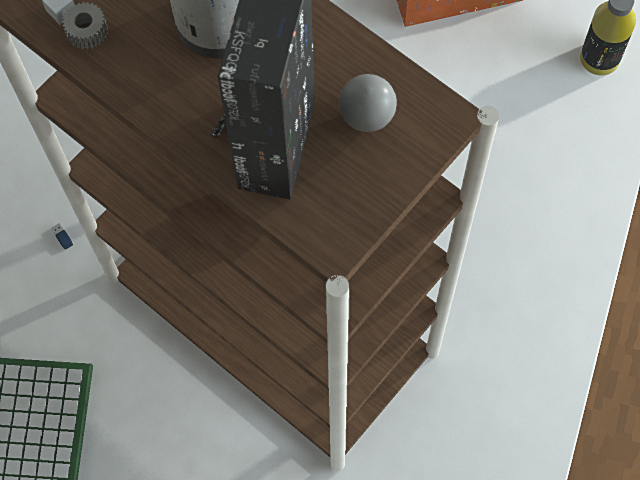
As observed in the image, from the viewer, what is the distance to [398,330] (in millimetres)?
1431

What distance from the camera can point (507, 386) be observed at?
5.193 ft

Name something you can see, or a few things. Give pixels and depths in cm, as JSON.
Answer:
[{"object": "box", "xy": [268, 92], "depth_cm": 82.1}, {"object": "gear", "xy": [81, 18], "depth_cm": 102.6}]

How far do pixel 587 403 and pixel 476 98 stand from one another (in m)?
0.958

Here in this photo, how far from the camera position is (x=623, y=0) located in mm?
1606

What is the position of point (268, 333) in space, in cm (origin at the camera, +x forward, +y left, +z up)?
(126.8, 4.9, -9.0)

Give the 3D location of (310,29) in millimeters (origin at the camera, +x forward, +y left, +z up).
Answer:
(895, 6, 143)

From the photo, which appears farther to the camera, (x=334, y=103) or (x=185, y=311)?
(x=185, y=311)

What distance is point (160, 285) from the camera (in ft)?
4.776

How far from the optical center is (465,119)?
1.000 metres

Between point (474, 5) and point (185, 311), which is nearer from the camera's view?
point (185, 311)

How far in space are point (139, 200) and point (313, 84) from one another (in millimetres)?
394

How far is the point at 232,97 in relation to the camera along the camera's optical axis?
83.8 cm

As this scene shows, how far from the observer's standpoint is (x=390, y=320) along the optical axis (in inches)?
50.04

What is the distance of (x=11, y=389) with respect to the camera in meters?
1.572

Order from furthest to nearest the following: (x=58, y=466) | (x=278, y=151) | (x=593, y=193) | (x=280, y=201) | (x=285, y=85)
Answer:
(x=593, y=193)
(x=58, y=466)
(x=280, y=201)
(x=278, y=151)
(x=285, y=85)

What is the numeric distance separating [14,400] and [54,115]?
0.509 metres

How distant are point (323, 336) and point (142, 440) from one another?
53.1 cm
